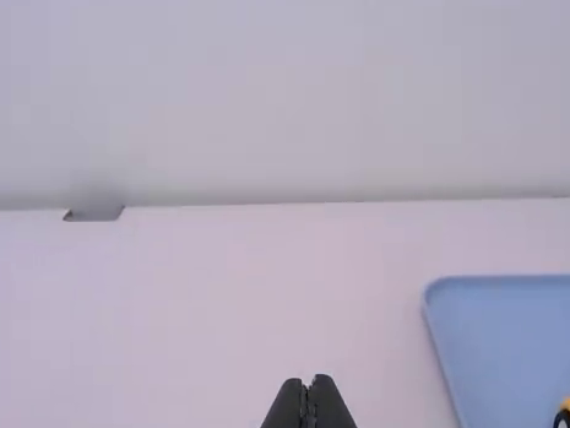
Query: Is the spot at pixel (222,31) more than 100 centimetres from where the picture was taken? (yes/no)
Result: No
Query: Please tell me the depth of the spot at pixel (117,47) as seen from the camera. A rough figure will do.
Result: 52 centimetres
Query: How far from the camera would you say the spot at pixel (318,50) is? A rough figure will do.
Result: 52 centimetres
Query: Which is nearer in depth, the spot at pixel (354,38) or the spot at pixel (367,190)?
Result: The spot at pixel (354,38)
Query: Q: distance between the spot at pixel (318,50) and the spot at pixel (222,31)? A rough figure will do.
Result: 10 centimetres
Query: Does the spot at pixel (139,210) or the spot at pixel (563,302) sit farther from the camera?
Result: The spot at pixel (139,210)
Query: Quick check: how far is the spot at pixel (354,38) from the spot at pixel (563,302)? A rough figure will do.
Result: 33 centimetres
